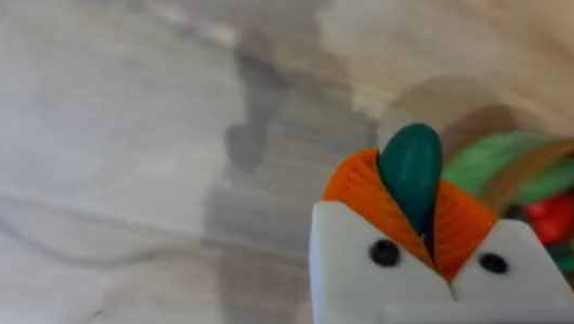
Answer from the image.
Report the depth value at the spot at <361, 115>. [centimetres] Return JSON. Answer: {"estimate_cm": 30.1}
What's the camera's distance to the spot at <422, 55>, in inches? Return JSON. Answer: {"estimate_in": 11.7}
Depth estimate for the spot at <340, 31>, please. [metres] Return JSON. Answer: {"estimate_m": 0.279}
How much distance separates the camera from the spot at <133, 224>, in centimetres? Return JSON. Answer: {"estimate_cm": 28.7}
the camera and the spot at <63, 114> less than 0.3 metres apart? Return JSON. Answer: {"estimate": true}
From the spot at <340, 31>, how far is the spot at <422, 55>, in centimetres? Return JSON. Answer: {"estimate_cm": 7.0}
